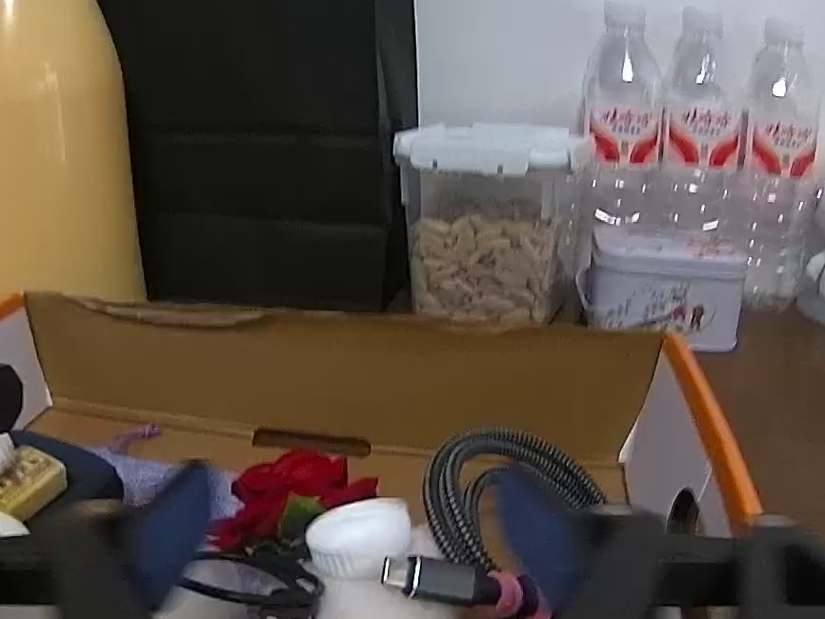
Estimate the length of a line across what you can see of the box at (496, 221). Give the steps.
True size ~ 11.1 cm
Endpoints: (406, 217), (574, 226)
Size in the image = sqrt((574 - 406)**2 + (226 - 217)**2) = 168 px
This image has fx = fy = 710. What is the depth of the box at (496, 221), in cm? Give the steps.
Distance from the camera = focal length * true size / size in the image = 710 * 11.1 / 168 = 46.9 cm
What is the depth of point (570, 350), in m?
0.295
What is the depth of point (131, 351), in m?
0.348
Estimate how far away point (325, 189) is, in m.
0.488
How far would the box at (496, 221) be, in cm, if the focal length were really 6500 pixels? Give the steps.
Distance from the camera = focal length * true size / size in the image = 6500 * 11.1 / 168 = 429.5 cm
